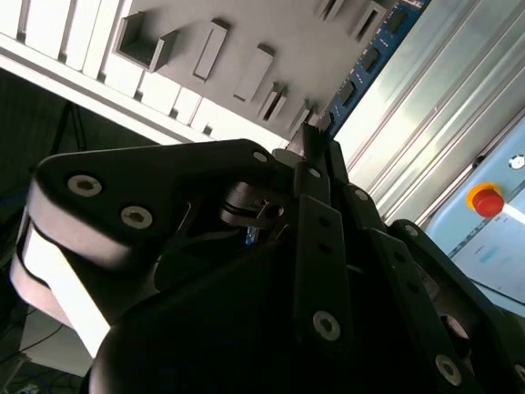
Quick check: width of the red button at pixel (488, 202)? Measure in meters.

0.030

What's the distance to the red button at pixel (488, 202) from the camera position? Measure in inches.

14.5

